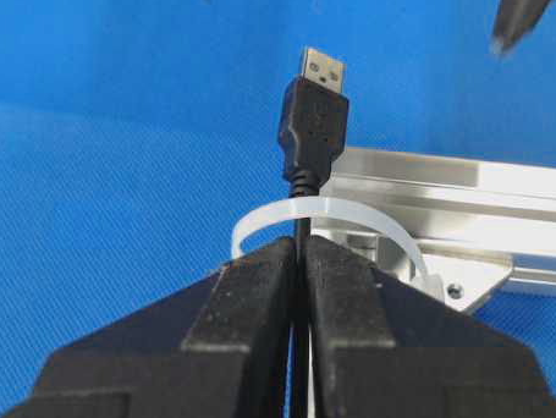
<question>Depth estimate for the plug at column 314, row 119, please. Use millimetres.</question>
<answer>Looks like 162 mm.</answer>
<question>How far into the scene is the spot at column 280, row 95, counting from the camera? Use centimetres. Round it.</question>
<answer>Close to 27 cm.</answer>
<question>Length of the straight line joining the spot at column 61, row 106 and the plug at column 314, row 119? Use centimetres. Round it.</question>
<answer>13 cm or so.</answer>
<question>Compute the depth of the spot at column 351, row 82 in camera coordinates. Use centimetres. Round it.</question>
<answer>27 cm, roughly.</answer>
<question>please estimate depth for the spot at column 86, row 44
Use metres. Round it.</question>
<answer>Its depth is about 0.27 m.</answer>
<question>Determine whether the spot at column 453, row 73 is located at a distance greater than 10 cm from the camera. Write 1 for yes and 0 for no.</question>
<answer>1</answer>
